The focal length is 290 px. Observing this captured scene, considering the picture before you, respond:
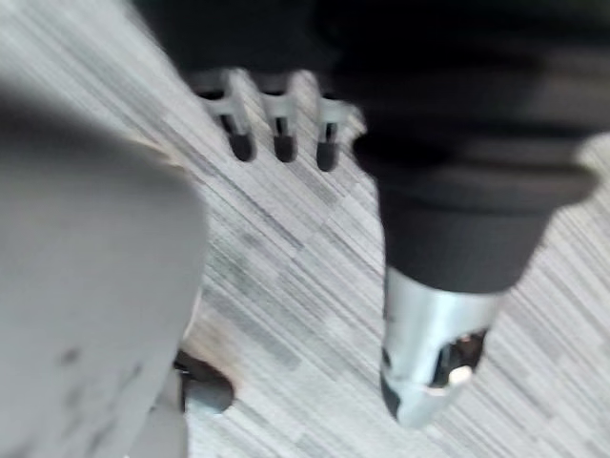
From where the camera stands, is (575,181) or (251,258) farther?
(251,258)

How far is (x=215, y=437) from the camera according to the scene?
20.74 inches

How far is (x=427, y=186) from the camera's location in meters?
0.08

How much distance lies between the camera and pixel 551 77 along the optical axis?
64mm

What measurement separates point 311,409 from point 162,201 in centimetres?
56.2

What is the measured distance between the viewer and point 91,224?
102mm

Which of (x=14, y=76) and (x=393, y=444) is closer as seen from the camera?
(x=14, y=76)

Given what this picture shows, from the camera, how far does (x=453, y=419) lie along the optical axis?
2.113 feet

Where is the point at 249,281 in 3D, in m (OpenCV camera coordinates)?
(-0.123, 0.081, 0.558)

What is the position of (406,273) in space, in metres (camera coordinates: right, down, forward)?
(0.034, 0.012, 0.104)

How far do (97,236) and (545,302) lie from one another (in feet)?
3.04

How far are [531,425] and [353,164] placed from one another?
757 mm

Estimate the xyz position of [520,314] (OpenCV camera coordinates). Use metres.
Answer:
(0.510, 0.184, 0.708)

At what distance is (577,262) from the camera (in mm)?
762

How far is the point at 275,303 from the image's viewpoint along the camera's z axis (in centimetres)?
56.8

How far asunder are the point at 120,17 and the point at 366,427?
0.92m

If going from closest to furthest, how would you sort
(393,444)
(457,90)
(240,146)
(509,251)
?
1. (457,90)
2. (509,251)
3. (240,146)
4. (393,444)

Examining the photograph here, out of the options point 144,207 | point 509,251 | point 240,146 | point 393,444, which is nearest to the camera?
point 509,251

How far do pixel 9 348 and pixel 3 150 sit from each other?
0.07 metres

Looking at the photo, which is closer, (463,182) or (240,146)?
(463,182)

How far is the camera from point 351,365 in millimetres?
596

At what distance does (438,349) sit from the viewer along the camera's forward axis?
113 millimetres

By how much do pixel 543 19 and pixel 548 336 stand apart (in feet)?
2.97
